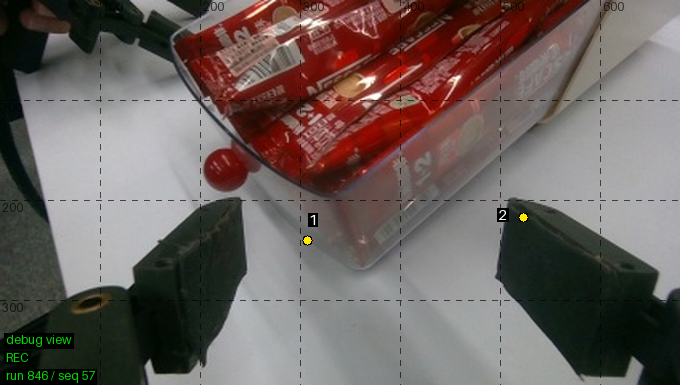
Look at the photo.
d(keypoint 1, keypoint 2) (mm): 91
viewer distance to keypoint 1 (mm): 152
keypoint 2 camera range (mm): 84
